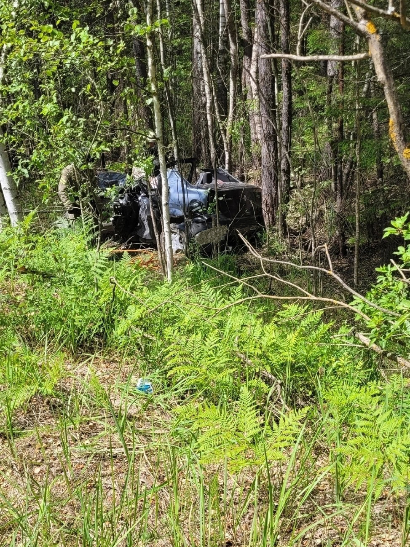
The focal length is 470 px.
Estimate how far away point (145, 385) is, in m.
3.119
